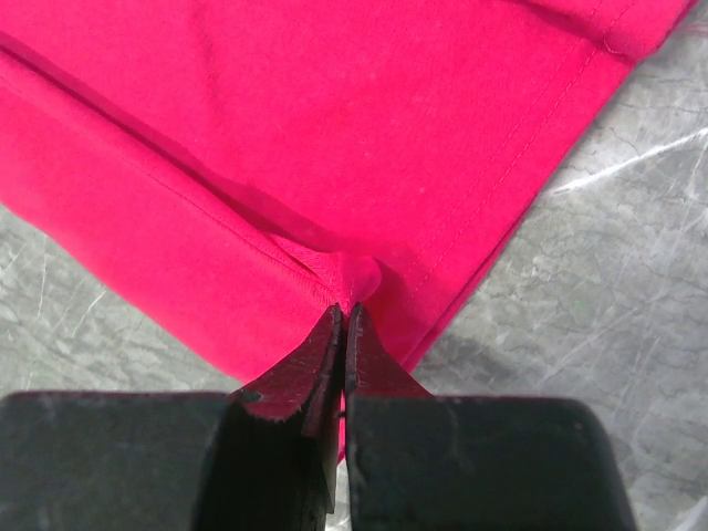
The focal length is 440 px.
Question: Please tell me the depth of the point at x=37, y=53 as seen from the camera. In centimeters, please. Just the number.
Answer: 19.3

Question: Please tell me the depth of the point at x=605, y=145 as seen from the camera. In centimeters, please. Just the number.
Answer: 14.4

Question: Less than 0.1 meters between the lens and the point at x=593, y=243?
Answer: no

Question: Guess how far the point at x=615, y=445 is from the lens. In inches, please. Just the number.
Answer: 6.2

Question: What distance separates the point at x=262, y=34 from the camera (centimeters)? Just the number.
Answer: 16.6

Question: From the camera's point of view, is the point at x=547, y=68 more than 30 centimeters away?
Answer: no

